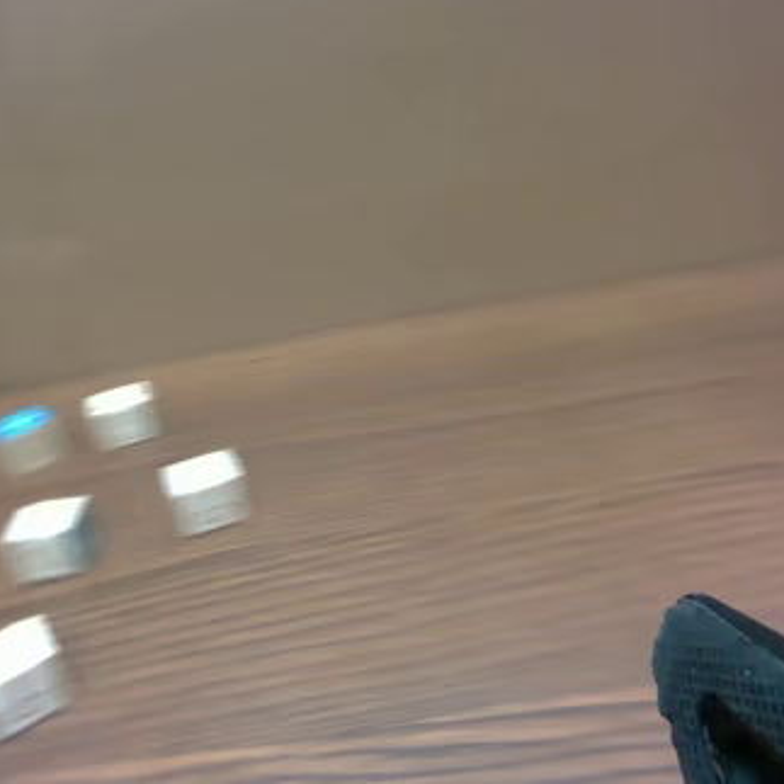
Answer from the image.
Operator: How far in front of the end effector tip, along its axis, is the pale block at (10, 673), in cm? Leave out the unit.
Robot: 16.2
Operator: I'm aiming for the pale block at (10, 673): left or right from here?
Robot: left
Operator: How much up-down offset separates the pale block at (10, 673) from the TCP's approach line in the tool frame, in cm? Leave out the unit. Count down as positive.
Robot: +18.4
